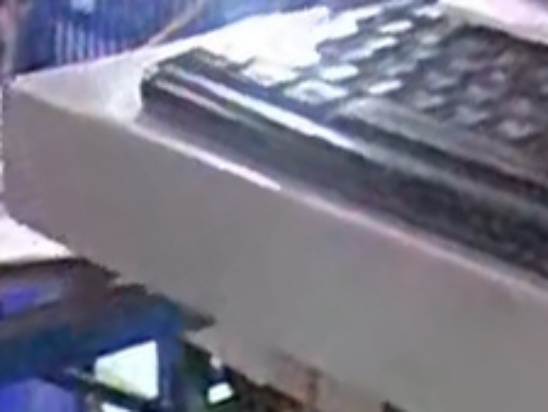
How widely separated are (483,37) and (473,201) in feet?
0.409

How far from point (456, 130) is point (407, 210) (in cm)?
3.0

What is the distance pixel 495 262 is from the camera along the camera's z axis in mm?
526

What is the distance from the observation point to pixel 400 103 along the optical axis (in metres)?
0.581

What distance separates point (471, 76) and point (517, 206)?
0.283 ft

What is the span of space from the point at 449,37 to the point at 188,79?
102mm

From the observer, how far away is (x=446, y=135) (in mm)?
561

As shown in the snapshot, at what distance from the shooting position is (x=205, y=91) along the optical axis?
2.018 feet

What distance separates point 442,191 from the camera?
55.6cm

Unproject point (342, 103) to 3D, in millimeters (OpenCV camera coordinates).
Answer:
(22, -33, 581)

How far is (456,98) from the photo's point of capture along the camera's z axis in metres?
0.591

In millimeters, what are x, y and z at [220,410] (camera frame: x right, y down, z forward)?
(-81, 309, 2685)

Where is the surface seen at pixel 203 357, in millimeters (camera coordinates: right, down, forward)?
(-107, 228, 2684)

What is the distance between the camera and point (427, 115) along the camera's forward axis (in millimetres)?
575

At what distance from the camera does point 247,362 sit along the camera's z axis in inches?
105.29

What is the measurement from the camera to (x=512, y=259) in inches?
20.79
